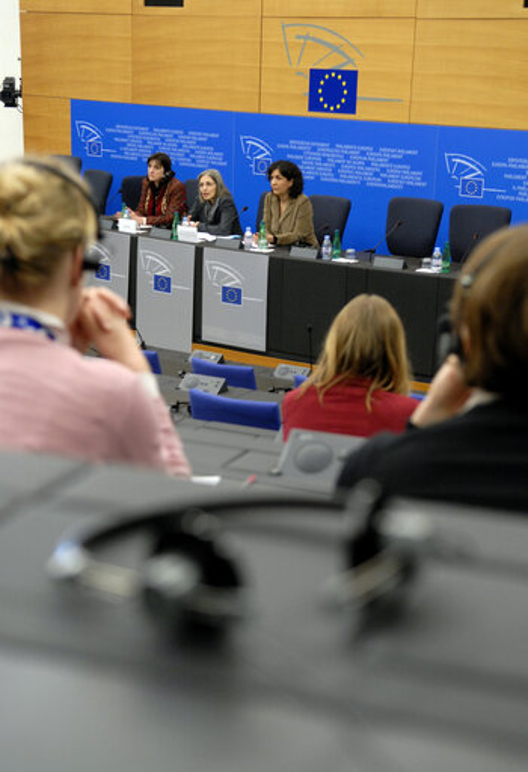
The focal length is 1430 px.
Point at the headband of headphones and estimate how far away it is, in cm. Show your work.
Position in the image: (68, 178)
Opposite edges: (36, 159), (98, 267)
Size in pixels = sqrt((98 - 36)^2 + (267 - 159)^2) = 125 px
True size ≈ 16.0 cm
Distance from the camera = focal length * true size / size in pixels = 1430 * 16.0 / 125 = 183.0 cm
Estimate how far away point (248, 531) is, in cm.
158.2
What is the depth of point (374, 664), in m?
1.529
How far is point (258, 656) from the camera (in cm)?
153.1
